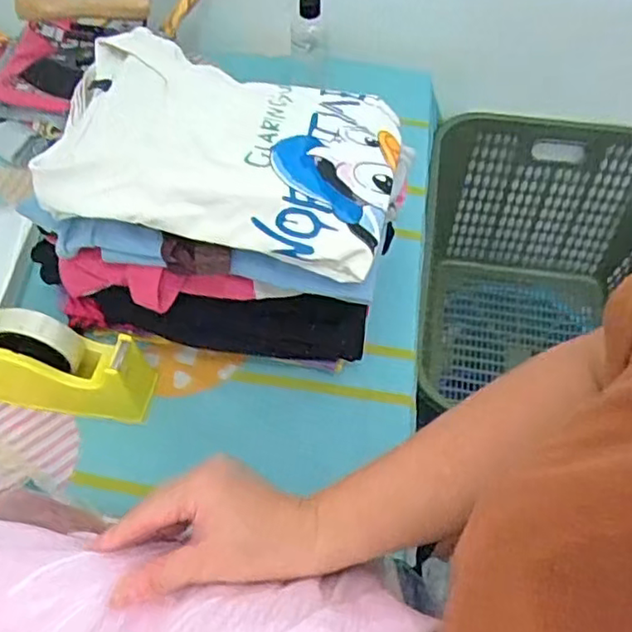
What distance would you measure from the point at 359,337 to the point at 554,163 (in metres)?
0.66

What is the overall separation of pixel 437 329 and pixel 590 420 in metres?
0.95

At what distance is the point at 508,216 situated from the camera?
120.1 cm

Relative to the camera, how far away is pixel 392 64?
3.101ft

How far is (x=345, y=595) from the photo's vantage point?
361mm

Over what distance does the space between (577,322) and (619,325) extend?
0.94m

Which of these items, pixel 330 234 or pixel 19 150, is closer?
pixel 330 234

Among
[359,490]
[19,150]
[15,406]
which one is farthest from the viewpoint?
[19,150]

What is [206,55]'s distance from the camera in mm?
997

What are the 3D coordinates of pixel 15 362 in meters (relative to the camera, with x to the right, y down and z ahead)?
(-0.278, 0.043, 0.587)

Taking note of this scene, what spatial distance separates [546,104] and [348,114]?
0.55m

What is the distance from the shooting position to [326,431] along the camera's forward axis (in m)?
0.65

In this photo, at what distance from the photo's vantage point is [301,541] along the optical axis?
36.2 cm

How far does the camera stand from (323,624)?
34.1 cm

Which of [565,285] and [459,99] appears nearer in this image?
[459,99]

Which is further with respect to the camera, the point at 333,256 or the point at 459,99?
the point at 459,99

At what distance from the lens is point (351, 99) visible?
636 mm

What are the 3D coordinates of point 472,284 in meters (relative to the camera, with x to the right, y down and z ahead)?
(0.303, -0.060, 1.267)

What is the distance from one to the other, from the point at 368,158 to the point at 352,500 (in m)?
0.33

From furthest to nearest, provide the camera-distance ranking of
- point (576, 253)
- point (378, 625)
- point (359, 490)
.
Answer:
point (576, 253)
point (359, 490)
point (378, 625)

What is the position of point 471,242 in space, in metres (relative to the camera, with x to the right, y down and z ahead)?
(0.294, -0.139, 1.242)

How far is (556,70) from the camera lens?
37.96 inches

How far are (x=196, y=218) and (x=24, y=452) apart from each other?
287mm
